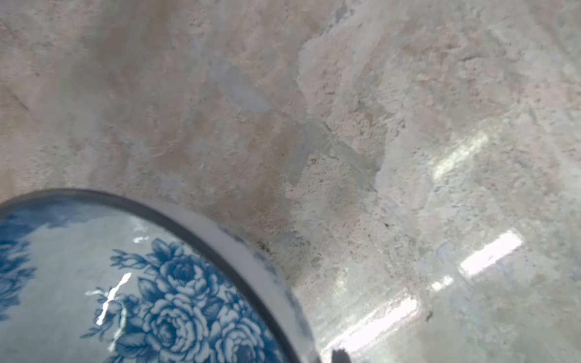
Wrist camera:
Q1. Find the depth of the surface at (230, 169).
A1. I'd say 0.137 m.

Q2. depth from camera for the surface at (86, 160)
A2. It's roughly 0.152 m from the lens.

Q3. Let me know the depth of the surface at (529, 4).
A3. 0.099 m, roughly.

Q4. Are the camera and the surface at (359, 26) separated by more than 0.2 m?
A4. No.

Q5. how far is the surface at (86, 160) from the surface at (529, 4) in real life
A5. Around 0.178 m.

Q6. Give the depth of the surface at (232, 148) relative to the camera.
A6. About 0.134 m from the camera.

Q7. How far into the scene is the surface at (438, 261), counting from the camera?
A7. About 0.126 m.

